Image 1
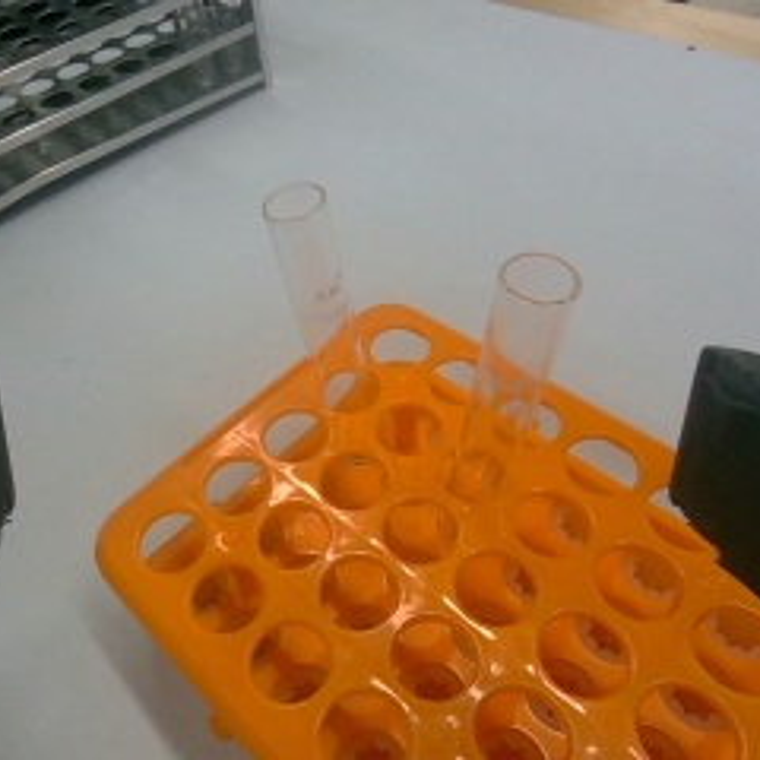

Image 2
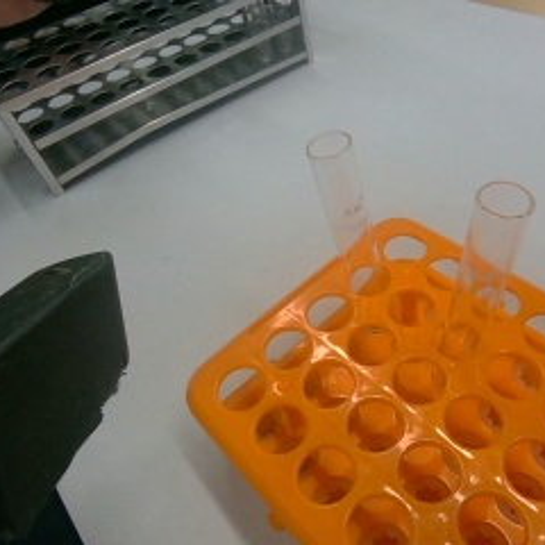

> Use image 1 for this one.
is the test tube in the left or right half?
Right.
